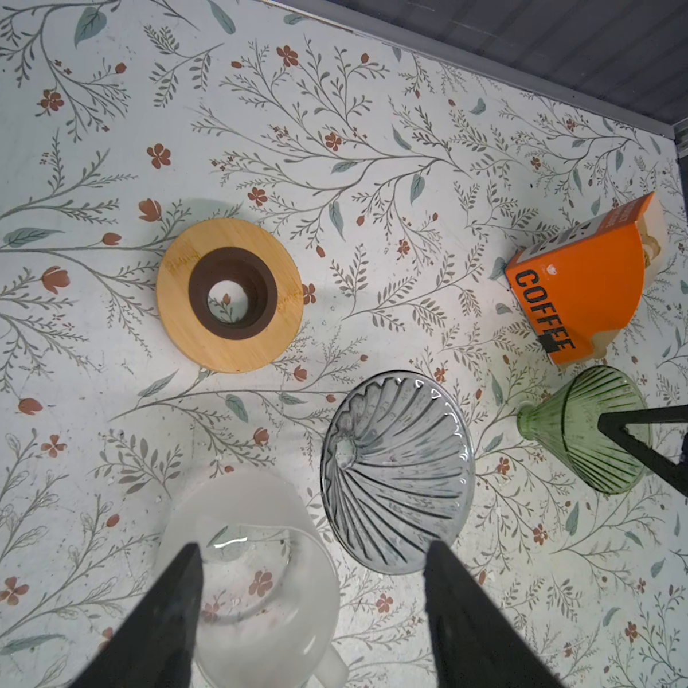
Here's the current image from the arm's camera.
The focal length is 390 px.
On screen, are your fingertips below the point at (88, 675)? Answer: No.
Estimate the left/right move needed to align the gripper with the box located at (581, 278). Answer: 24.4 centimetres to the right.
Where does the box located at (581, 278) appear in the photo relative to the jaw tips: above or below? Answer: Above.
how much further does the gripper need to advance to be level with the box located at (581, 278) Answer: 26.8 centimetres.
